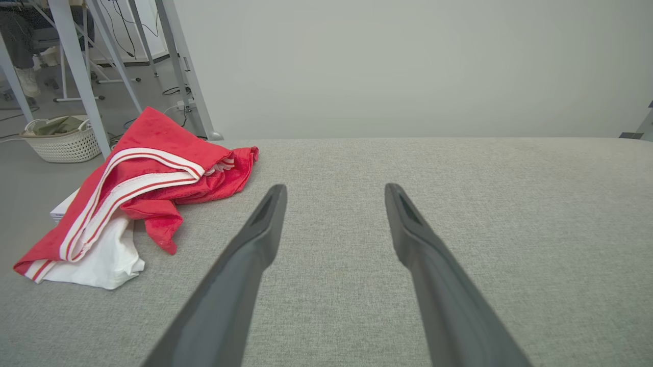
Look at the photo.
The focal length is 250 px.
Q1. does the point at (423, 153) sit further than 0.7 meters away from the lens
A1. No

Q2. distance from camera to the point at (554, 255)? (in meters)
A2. The camera is 0.236 meters from the point at (554, 255).

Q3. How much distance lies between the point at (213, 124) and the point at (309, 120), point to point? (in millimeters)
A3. Close to 288 millimeters.

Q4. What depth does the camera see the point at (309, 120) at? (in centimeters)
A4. Somewhere near 68.2 centimeters.

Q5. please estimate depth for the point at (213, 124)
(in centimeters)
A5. Roughly 72.4 centimeters from the viewpoint.

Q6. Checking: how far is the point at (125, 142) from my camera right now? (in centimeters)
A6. Close to 29.0 centimeters.

